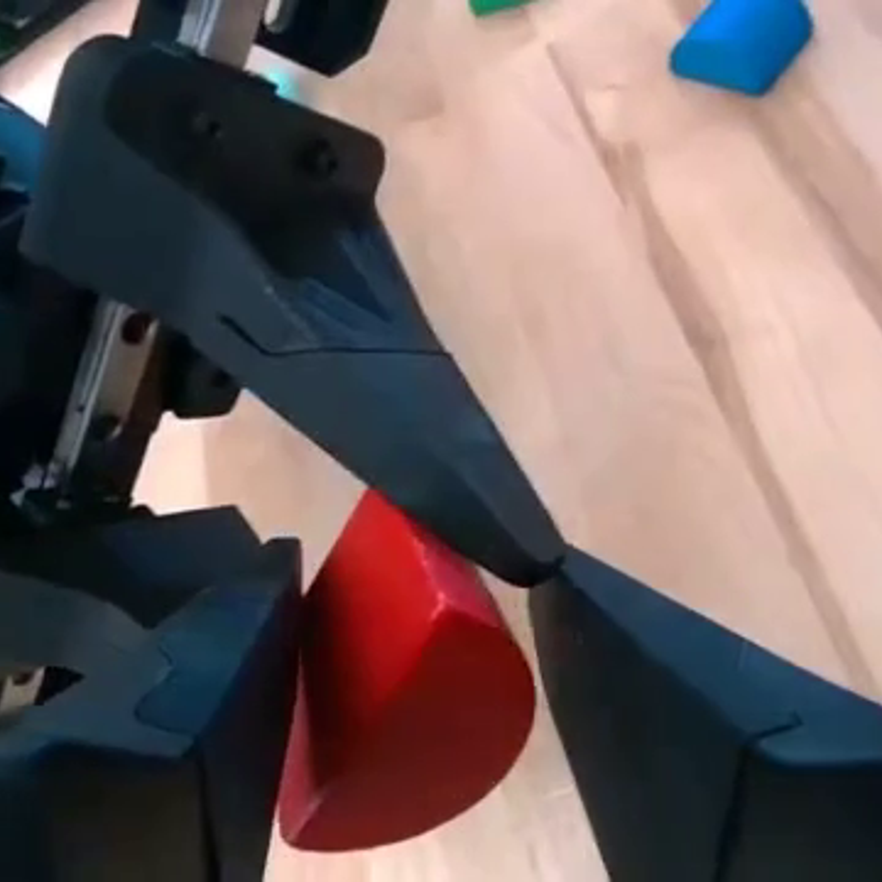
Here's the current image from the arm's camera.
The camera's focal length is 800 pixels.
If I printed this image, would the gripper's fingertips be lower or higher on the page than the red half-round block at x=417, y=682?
Higher
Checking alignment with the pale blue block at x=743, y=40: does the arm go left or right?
Right
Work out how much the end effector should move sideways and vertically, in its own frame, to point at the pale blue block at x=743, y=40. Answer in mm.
125 mm to the right / 95 mm up
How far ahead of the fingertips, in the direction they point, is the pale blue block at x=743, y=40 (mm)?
203 mm
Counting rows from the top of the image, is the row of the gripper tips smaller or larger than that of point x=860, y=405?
Larger
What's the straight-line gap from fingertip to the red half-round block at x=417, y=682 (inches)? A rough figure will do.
1 in
